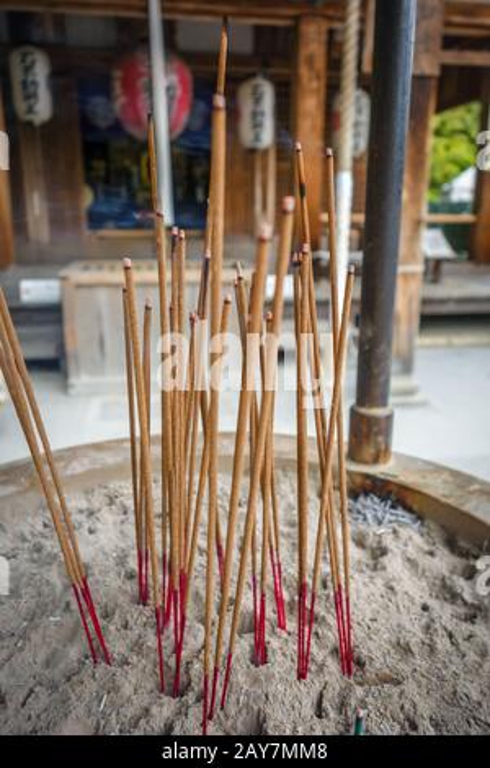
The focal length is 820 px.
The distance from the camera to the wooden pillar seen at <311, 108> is 4.5 m.
